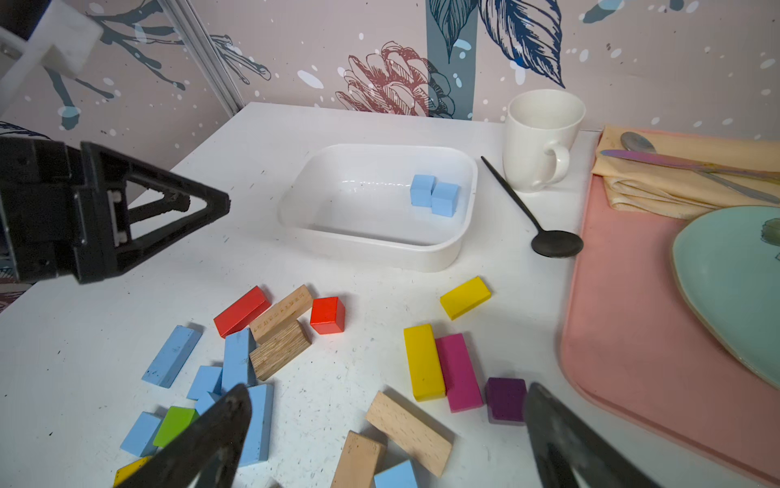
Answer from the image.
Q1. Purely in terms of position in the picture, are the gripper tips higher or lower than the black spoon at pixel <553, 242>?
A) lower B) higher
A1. A) lower

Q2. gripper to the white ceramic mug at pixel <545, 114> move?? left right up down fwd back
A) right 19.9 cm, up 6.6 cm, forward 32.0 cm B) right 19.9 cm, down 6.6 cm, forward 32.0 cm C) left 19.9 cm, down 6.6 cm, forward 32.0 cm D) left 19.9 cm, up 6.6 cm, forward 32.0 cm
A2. A) right 19.9 cm, up 6.6 cm, forward 32.0 cm

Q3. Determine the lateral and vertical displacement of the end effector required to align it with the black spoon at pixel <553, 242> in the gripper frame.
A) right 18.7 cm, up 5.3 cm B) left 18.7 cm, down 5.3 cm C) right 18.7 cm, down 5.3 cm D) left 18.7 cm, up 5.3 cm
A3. C) right 18.7 cm, down 5.3 cm

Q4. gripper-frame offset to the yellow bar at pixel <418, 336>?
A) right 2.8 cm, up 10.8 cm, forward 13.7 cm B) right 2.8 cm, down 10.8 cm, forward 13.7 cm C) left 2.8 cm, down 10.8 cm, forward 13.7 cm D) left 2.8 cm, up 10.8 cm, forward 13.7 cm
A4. B) right 2.8 cm, down 10.8 cm, forward 13.7 cm

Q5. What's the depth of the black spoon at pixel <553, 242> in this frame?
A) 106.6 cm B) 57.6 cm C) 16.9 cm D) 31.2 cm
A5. D) 31.2 cm

